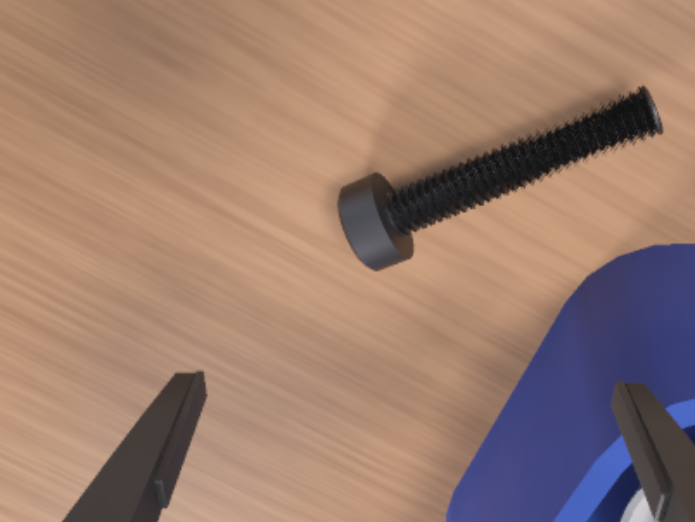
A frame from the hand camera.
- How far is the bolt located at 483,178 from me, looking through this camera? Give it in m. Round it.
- 0.21 meters
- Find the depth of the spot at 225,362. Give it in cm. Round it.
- 29 centimeters
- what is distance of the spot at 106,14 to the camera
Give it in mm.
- 231 millimeters
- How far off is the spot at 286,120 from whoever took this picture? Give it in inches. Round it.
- 9 inches
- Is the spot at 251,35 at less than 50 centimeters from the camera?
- yes
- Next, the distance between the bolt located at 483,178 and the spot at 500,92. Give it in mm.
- 31 millimeters
